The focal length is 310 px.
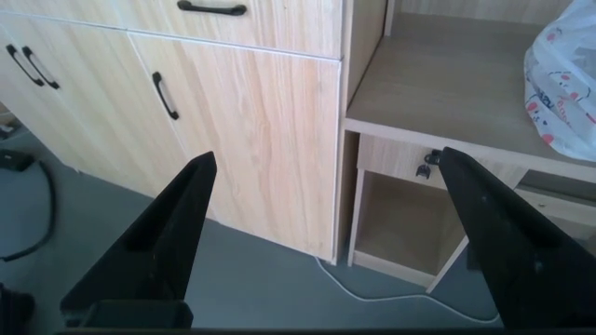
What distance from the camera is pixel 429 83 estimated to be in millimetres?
567

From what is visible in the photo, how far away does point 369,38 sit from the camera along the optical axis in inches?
21.81

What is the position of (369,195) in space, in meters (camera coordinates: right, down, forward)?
(0.194, 0.064, 0.846)

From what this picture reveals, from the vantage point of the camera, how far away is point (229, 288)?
97.4 cm

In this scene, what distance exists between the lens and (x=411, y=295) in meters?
0.950

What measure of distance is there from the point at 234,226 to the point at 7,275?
0.851m

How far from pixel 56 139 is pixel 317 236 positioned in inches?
37.41

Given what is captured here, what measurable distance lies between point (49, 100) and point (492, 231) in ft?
3.614

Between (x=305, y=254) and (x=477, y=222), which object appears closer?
(x=477, y=222)

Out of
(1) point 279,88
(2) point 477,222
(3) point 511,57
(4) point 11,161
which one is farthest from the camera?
(4) point 11,161

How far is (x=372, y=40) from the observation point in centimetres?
57.8

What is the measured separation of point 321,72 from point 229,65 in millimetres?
167

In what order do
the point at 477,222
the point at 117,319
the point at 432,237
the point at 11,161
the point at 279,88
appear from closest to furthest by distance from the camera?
1. the point at 117,319
2. the point at 477,222
3. the point at 279,88
4. the point at 432,237
5. the point at 11,161

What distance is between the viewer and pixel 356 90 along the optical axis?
561 millimetres

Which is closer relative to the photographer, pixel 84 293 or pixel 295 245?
pixel 84 293

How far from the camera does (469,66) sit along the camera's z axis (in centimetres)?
58.8

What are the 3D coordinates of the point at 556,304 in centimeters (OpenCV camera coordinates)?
(6.1, 3.1, 7.1)

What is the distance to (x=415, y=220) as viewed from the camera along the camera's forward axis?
0.963 m

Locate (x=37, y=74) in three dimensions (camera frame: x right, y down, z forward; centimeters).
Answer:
(-67.8, -25.4, 77.1)

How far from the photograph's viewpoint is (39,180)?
130.9 cm

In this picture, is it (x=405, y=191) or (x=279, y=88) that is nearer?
(x=279, y=88)

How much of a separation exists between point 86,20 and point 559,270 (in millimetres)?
756

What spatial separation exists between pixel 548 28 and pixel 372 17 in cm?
27.6
